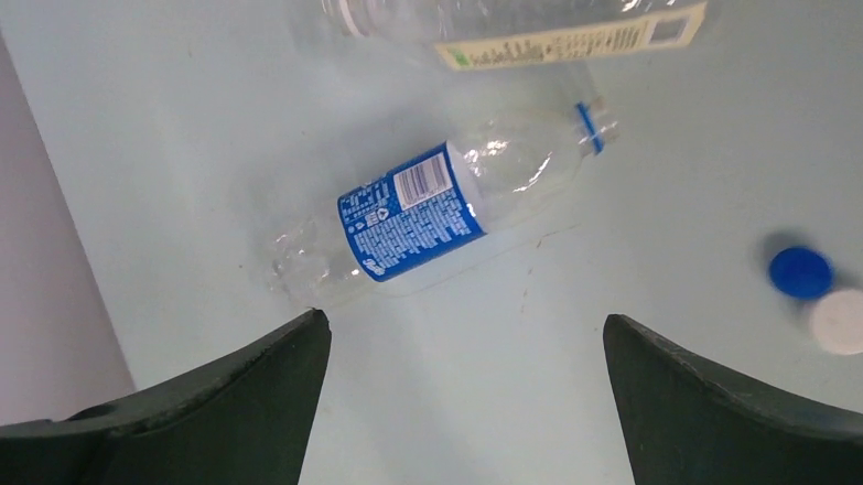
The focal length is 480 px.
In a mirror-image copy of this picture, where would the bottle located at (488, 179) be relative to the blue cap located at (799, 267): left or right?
right
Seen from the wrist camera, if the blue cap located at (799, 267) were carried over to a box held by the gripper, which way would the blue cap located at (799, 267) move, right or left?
left
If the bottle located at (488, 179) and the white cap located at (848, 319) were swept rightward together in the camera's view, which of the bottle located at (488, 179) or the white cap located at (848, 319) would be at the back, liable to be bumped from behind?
the bottle
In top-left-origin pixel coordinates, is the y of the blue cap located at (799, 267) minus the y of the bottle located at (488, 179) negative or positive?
positive
